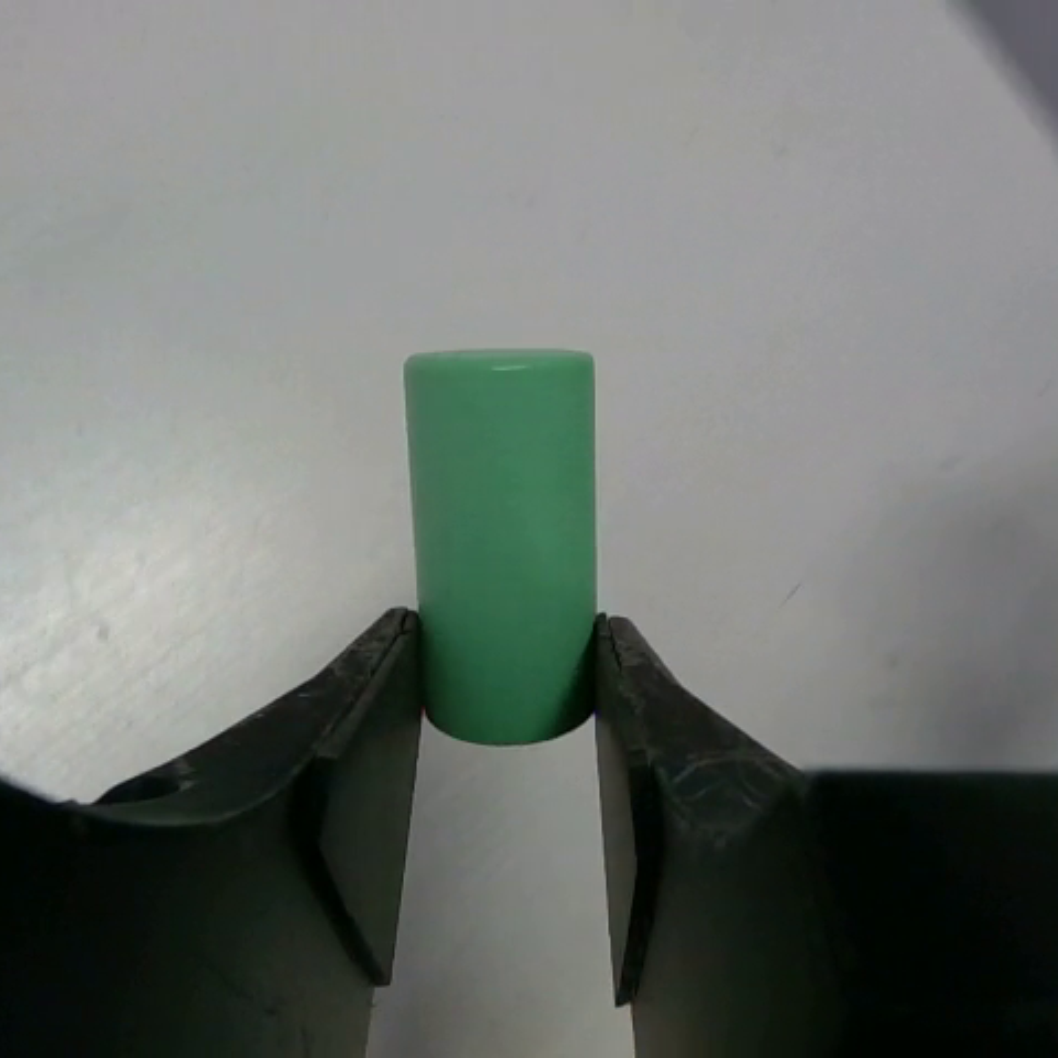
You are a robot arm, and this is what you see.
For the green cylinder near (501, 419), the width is 2.7cm.
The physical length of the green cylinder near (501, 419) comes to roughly 5.9cm.
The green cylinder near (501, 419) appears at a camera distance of 12.0cm.
